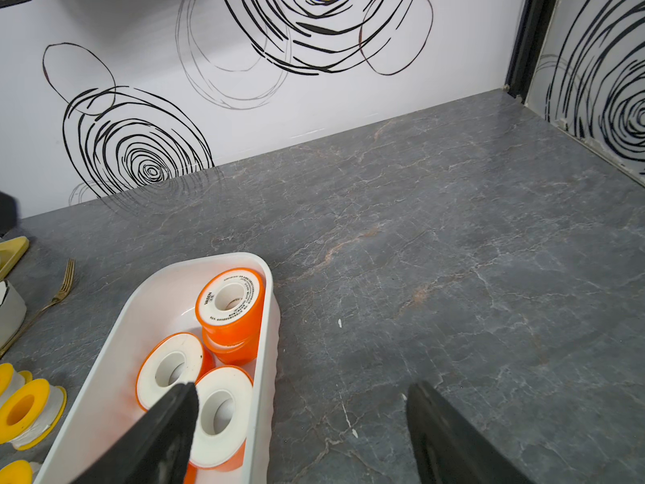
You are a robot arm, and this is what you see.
which is deeper the point at (286, 400) or the point at (26, 268) point at (26, 268)
Am I right that the point at (241, 221) is closer to the camera than the point at (126, 201), or not? Yes.
In the actual world, the point at (26, 268) is how far from the point at (286, 400)? [cm] 58.8
Guess how far the point at (573, 117) is from the lens. [cm] 45.4
Report the depth value at the point at (52, 49). [cm] 43.9
